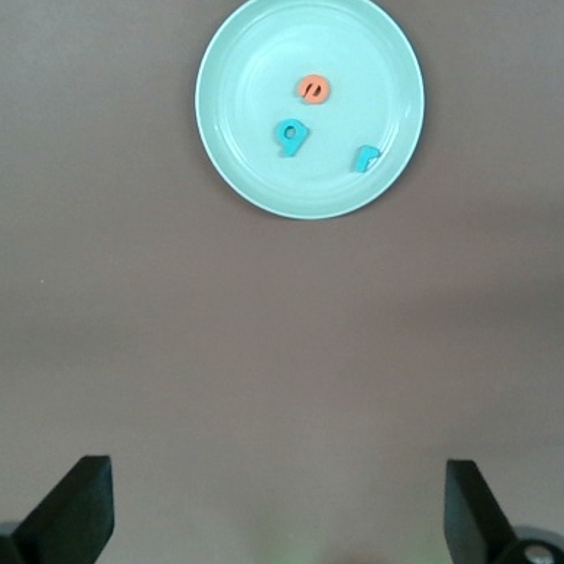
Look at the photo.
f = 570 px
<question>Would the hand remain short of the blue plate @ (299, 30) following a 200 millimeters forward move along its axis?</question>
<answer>yes</answer>
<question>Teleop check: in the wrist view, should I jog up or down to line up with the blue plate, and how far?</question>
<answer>up by 225 millimeters</answer>
